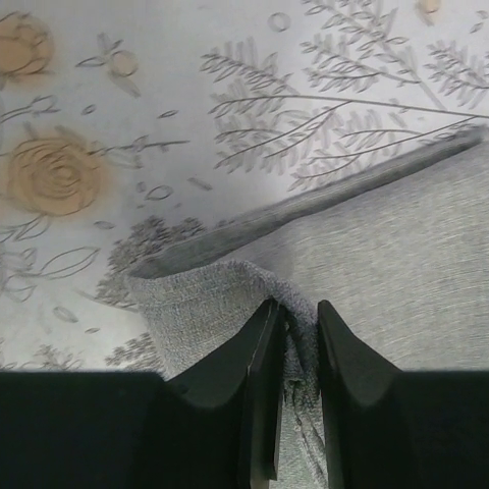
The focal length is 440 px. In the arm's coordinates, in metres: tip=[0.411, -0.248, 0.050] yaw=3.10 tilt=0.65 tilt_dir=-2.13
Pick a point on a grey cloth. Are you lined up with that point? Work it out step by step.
Grey cloth: at (384, 243)
Spot straight below the gripper: (269, 270)
Error right in the image ~ 0.053 m
Error up in the image ~ 0.006 m
Image right, in the arm's axes = (cos(yaw), sin(yaw)) = (cos(3.10), sin(3.10)) = (-0.999, 0.042)
Image up, in the arm's axes = (-sin(yaw), cos(yaw)) = (-0.042, -0.999)
Move = error right * image right + error up * image up = 0.053 * (-0.999, 0.042) + 0.006 * (-0.042, -0.999) = (-0.053, -0.004) m
Target = tip + move = (0.411, -0.248) + (-0.053, -0.004) = (0.358, -0.252) m
Distance to move = sqrt((-0.053)**2 + (-0.004)**2) = 0.053 m
Lined up (within 0.02 m)? 0.053 >= 0.02, so no
